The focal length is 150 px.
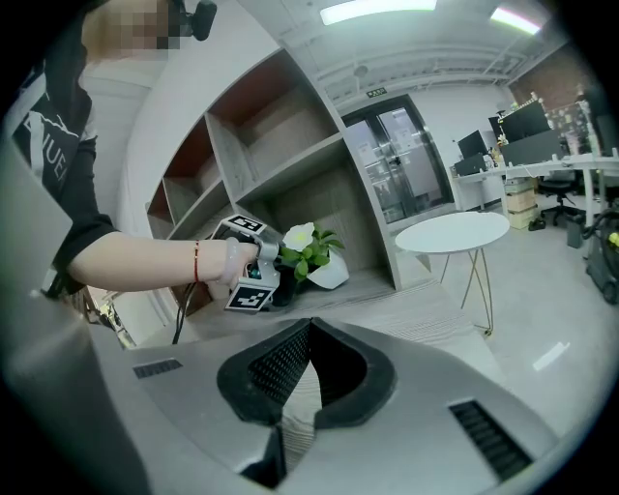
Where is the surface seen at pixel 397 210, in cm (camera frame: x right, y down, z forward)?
(176.9, -74.8, 261.2)

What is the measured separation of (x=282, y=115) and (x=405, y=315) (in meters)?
0.54

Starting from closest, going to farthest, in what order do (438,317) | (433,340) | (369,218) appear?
1. (433,340)
2. (438,317)
3. (369,218)

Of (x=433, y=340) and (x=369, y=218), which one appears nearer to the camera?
(x=433, y=340)

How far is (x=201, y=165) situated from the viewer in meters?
0.46

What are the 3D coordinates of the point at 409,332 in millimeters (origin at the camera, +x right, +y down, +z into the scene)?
(122, 103, 143)

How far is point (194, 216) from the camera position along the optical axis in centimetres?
39.5

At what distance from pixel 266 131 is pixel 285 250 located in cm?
36.9

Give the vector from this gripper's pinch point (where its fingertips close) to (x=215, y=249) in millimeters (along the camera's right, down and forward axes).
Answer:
(-116, -50, 66)

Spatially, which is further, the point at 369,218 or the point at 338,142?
the point at 369,218

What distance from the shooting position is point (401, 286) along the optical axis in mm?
233

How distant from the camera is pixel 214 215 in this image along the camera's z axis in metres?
0.48

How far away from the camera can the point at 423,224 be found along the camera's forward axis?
0.67 meters

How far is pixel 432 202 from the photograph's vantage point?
7.620 feet

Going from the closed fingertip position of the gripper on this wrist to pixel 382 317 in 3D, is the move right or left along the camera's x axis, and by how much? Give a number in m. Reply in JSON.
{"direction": "right", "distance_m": 0.114}

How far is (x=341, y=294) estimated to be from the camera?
0.986ft

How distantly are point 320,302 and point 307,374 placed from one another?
0.17 m

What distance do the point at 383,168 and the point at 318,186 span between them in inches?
115.21

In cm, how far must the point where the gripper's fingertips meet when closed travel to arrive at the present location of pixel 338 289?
23.8

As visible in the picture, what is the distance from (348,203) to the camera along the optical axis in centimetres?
34.8

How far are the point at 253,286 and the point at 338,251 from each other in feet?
0.85

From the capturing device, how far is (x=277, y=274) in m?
0.21

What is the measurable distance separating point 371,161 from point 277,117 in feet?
9.47

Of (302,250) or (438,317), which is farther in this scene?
(302,250)

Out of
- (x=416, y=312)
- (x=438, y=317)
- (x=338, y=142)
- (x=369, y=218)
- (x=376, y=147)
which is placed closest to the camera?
(x=438, y=317)

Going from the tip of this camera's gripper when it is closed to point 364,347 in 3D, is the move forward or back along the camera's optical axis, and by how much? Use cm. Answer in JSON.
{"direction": "back", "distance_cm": 4.3}

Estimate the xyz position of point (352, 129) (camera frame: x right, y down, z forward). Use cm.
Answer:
(87.5, -240.7, 242.1)
